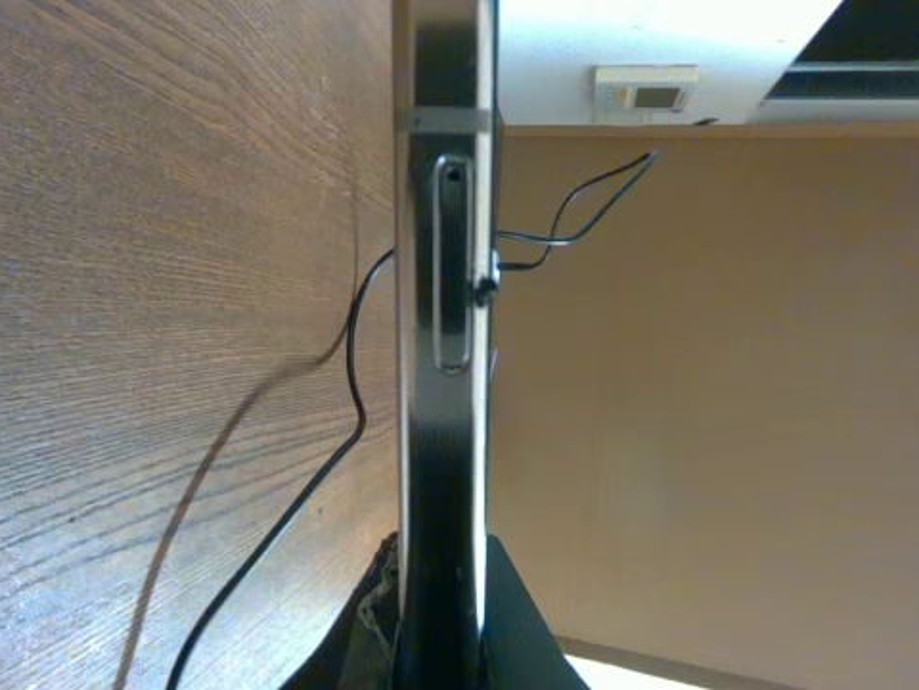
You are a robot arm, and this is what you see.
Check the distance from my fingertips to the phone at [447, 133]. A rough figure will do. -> roughly 6 cm
